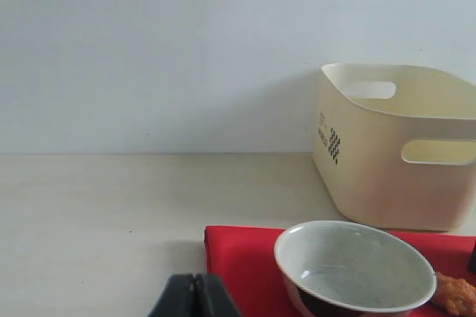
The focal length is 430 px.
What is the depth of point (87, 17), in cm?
56.5
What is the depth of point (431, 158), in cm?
56.8
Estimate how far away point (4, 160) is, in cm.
64.6
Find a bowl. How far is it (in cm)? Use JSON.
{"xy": [352, 274], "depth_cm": 39.2}
